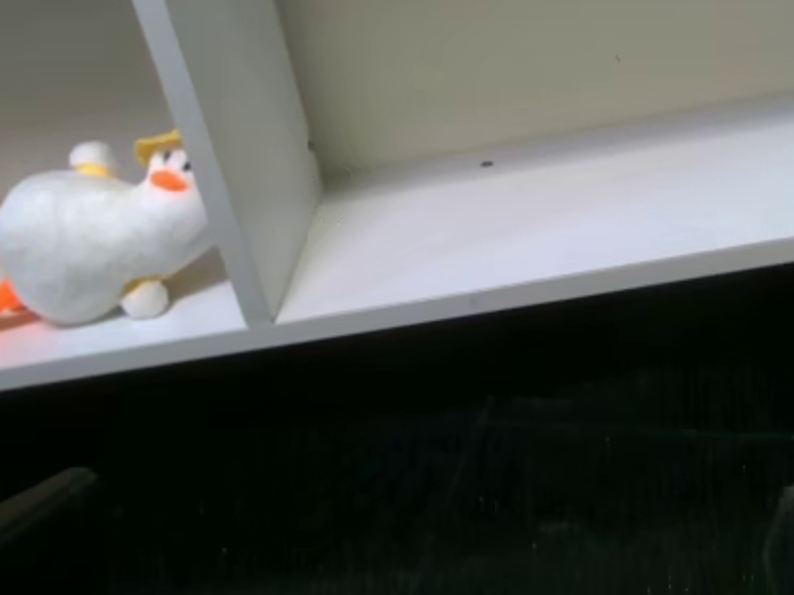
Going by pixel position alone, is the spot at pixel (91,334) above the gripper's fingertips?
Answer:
yes
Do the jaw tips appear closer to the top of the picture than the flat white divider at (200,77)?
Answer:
no
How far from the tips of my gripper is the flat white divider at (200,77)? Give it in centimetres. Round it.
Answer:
23 cm
